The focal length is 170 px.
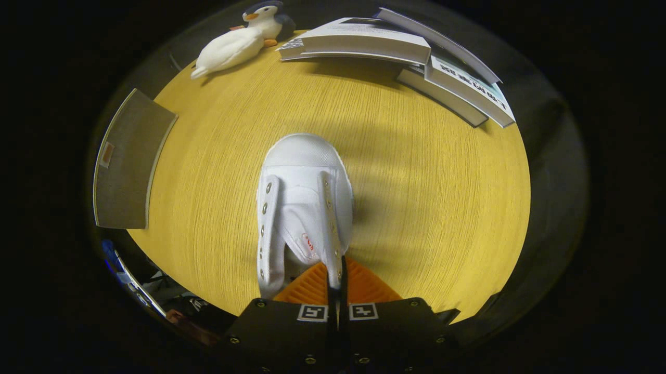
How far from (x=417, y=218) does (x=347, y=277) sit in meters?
0.118

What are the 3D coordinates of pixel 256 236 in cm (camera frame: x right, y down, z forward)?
(-9.0, 5.4, 16.9)

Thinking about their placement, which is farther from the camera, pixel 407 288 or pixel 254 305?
pixel 407 288

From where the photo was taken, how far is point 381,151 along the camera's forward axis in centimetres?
19.0

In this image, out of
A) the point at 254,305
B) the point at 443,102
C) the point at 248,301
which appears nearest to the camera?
the point at 254,305

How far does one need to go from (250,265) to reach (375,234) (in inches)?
5.87

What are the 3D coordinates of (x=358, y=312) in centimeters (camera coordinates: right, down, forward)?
(1.0, 6.4, 6.1)

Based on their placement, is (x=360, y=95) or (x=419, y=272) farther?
(x=360, y=95)

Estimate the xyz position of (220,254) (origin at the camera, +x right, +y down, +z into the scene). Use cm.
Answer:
(-14.5, 8.7, 16.3)

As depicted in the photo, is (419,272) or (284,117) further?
(284,117)

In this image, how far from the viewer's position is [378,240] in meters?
0.174

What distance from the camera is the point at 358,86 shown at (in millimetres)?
205

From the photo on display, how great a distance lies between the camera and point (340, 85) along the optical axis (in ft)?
0.671

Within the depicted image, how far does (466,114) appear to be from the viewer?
18.5cm

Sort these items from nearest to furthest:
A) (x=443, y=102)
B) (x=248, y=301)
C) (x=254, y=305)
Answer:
(x=254, y=305)
(x=248, y=301)
(x=443, y=102)

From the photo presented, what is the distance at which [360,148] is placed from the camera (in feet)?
0.622

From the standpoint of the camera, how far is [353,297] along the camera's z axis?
0.082 metres

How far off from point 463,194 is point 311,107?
0.245 meters

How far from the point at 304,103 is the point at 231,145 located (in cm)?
11.6

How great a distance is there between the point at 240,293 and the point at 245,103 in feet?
1.006

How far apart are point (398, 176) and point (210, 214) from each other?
9.26 inches

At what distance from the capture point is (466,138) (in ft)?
0.654

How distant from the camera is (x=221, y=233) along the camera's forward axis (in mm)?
167
